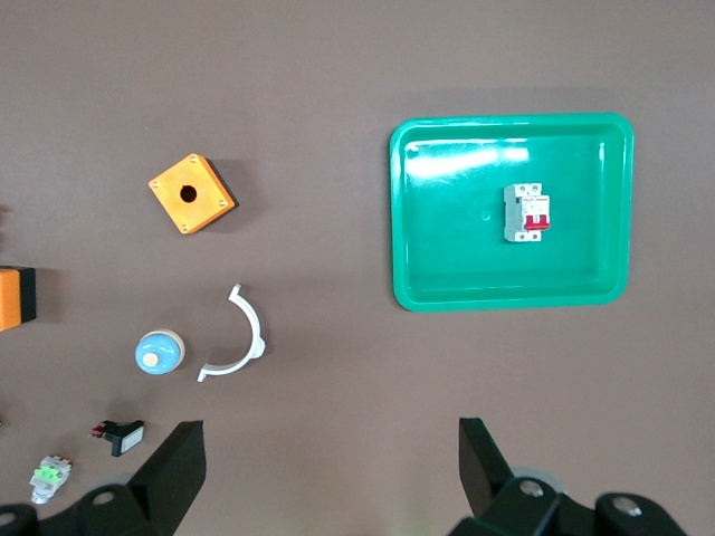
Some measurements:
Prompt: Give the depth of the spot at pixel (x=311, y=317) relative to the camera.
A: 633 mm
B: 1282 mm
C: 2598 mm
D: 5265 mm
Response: A

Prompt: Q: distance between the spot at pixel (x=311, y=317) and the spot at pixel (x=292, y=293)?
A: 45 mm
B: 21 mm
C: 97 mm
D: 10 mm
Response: A

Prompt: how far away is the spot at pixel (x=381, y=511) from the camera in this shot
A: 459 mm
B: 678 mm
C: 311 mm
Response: B

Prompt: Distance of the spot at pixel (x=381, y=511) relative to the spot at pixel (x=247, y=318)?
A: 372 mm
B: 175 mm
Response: A

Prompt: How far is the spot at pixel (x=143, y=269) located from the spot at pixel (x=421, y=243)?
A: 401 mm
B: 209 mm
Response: A

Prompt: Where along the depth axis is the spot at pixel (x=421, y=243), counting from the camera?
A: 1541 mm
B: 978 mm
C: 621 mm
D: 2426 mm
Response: C

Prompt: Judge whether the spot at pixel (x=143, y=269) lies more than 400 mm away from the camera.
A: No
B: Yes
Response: B

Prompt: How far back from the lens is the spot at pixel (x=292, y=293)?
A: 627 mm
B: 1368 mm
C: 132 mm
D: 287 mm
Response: A

